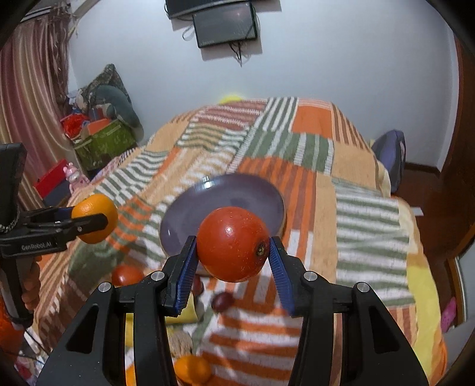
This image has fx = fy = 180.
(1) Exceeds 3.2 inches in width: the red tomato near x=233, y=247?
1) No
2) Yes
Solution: 1)
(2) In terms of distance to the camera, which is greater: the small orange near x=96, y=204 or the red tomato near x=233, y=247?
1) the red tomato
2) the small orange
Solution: 2)
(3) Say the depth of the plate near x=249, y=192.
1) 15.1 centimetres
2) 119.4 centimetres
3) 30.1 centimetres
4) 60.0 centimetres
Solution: 3)
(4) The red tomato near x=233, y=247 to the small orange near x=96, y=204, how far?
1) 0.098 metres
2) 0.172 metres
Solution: 2)
